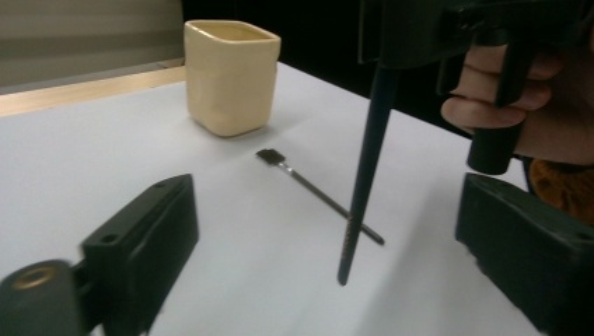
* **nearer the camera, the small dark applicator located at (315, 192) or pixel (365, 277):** Pixel (365, 277)
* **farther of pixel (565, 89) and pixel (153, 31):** Pixel (153, 31)
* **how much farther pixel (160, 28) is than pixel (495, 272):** 56.4 in
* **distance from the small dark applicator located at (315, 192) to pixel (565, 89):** 7.8 in
